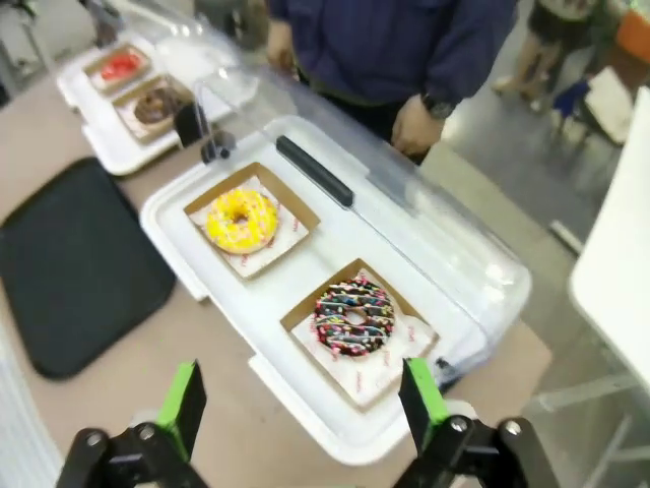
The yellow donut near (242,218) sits 19.0 inches from the camera.
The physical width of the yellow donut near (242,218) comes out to 3.6 inches.
